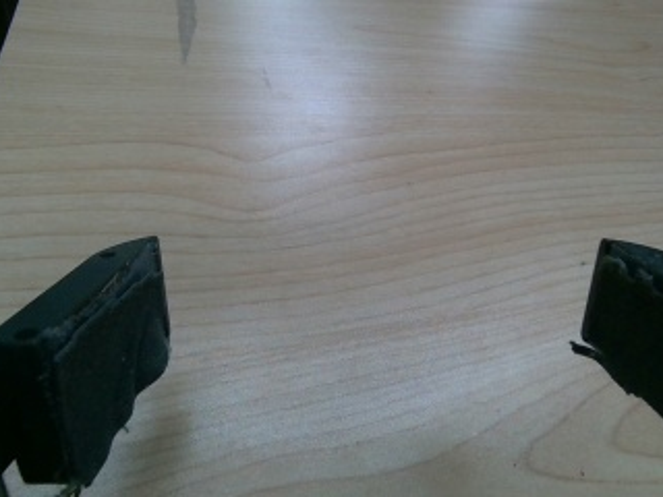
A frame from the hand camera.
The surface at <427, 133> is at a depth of 7.7 in.
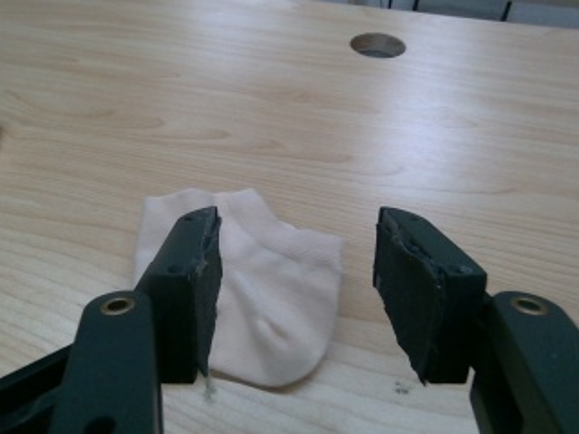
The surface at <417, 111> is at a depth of 11.4 in.
